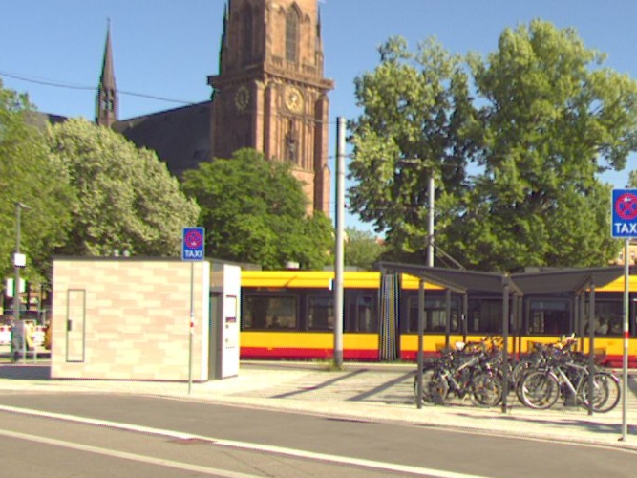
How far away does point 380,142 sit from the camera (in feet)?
206

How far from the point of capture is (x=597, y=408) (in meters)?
16.6

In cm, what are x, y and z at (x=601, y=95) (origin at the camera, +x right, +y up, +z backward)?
(1850, 914, -6093)

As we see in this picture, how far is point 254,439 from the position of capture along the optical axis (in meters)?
12.6

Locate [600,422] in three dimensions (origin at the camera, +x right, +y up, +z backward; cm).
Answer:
(467, -294, -1521)

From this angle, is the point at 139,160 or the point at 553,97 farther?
the point at 139,160

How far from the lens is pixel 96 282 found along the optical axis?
914 inches

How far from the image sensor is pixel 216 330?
2395 cm

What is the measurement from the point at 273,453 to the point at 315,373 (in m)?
16.0

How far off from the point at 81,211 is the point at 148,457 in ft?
210

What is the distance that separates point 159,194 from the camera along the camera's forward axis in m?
75.7

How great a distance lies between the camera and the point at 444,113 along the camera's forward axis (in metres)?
69.4

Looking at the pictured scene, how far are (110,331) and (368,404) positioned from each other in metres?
7.73

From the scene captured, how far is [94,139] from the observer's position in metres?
77.3

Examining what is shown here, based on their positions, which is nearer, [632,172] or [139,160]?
[632,172]

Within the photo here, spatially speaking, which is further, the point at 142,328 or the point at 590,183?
the point at 590,183

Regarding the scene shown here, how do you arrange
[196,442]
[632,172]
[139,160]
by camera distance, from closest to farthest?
[196,442], [632,172], [139,160]

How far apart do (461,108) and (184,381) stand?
164 ft

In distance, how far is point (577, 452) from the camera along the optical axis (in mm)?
10908

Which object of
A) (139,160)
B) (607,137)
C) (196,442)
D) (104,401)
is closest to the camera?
(196,442)

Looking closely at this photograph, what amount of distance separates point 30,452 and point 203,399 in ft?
24.2

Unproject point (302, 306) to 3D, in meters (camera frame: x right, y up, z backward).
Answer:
(-0.50, -2.32, -33.82)

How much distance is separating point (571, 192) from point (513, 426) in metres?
48.0
